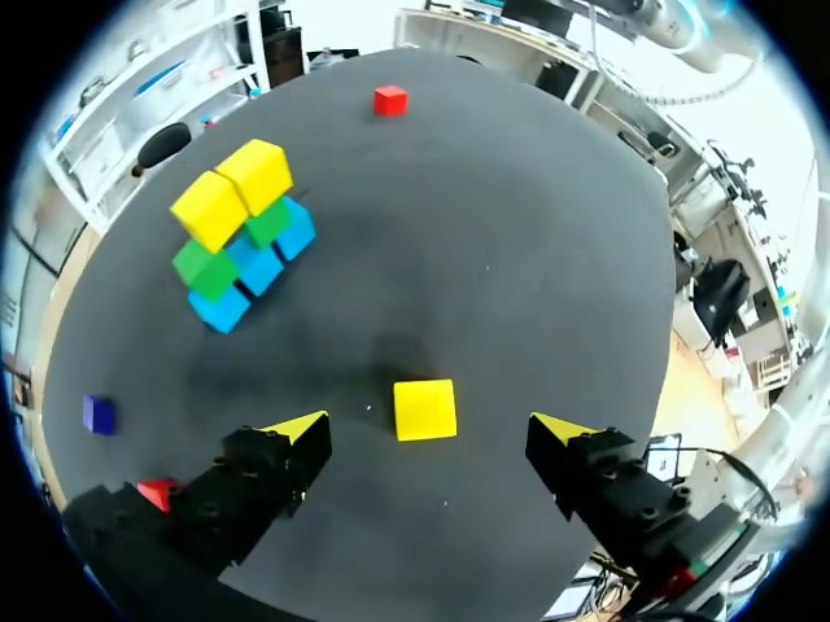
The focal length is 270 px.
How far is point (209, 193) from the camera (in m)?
0.09
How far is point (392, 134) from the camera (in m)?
0.25
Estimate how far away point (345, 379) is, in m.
0.16
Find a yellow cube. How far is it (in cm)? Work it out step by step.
Position in the image: (424, 402)
Edges: (394, 412), (454, 407)
Apparent span = sqrt((454 - 394)**2 + (412 - 407)**2) = 60 px
True span ~ 3.0 cm
Distance = focal length * true span / apparent span = 270 * 3.0 / 60 = 13.5 cm
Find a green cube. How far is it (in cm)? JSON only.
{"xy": [263, 227], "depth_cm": 13.9}
